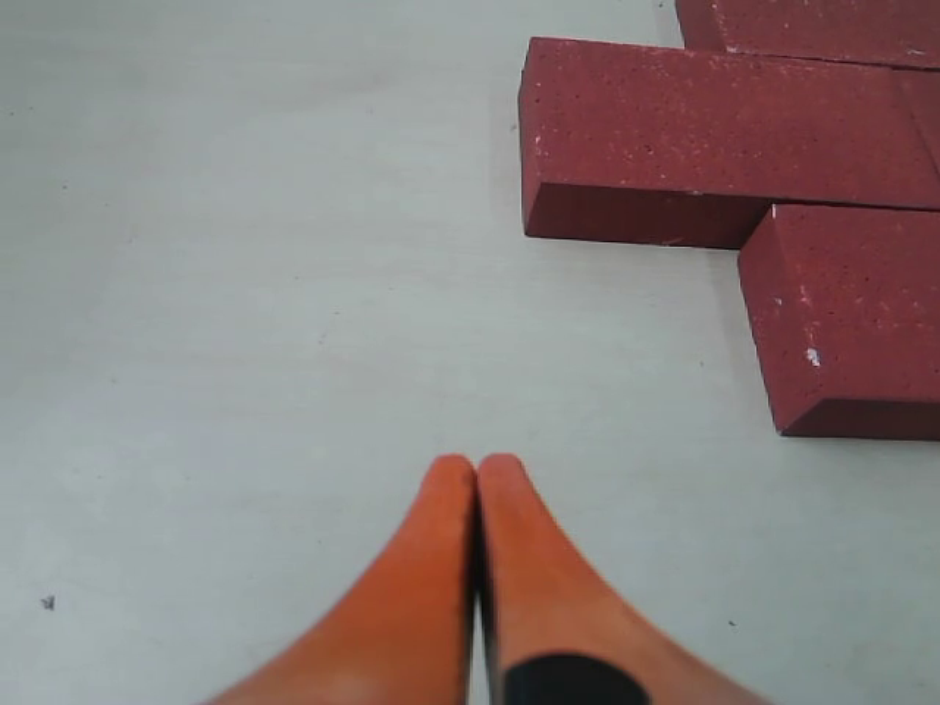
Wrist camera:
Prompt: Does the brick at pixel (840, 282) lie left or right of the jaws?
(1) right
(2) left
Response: (1)

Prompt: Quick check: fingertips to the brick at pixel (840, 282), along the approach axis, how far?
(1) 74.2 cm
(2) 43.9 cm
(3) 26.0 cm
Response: (3)

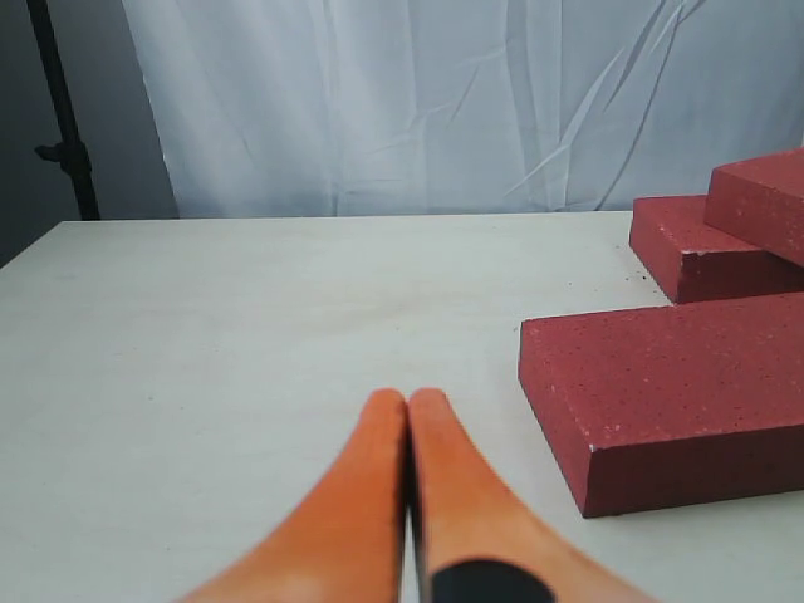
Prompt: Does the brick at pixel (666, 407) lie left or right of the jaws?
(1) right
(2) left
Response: (1)

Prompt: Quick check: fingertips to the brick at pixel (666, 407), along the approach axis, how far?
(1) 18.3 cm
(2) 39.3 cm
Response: (1)

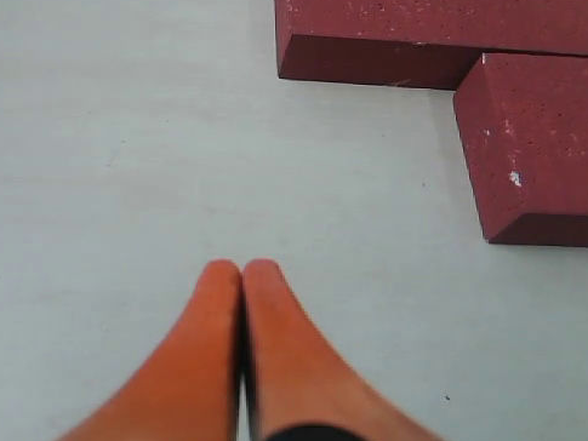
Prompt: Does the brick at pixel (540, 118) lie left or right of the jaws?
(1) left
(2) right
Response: (2)

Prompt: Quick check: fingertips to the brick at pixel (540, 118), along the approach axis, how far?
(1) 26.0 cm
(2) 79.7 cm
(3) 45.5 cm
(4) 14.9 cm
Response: (1)

